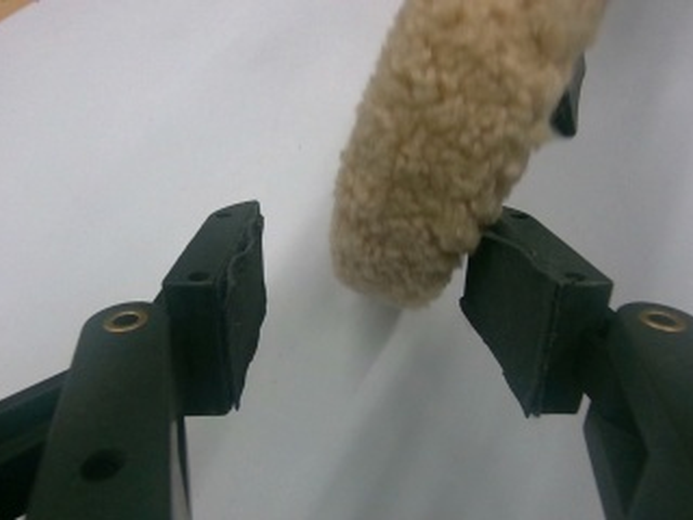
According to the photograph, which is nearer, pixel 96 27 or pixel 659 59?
pixel 659 59

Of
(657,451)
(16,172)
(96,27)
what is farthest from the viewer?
(96,27)

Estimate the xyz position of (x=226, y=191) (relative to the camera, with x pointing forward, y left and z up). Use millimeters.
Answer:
(206, 53, 30)

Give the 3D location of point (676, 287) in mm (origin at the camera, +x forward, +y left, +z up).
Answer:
(158, -110, -9)

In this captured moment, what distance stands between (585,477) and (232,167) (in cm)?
17.8

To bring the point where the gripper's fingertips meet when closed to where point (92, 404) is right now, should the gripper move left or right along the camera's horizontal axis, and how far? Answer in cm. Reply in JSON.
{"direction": "left", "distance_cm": 3.6}

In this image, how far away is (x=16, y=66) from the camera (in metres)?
0.299

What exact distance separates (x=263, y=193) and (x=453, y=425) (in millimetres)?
122

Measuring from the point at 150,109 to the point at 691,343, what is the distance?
25.9cm

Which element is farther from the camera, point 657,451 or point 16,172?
point 16,172

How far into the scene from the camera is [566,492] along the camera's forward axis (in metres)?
0.124

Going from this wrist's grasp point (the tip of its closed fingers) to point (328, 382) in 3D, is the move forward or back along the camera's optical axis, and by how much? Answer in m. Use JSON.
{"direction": "forward", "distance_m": 0.041}

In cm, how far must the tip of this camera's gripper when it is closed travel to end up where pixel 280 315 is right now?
6.7

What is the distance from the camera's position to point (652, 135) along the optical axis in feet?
0.665

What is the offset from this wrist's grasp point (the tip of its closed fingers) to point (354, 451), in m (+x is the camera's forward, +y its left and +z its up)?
(0.027, 0.001, -0.060)

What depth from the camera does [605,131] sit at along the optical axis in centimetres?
20.7

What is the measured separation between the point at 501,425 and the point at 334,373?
0.170 ft

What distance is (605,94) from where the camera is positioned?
0.729ft

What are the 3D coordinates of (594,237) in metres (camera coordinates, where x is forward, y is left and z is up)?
(0.173, -0.091, 0.008)

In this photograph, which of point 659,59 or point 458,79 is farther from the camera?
point 659,59

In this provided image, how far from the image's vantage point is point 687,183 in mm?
185

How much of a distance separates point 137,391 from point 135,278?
13.1 cm

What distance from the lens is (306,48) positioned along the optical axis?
27.4 cm

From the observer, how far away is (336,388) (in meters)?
0.147

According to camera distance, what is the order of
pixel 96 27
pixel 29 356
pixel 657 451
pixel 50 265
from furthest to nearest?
1. pixel 96 27
2. pixel 50 265
3. pixel 29 356
4. pixel 657 451

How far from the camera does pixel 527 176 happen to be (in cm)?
19.5

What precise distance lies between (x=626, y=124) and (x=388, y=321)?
5.70 inches
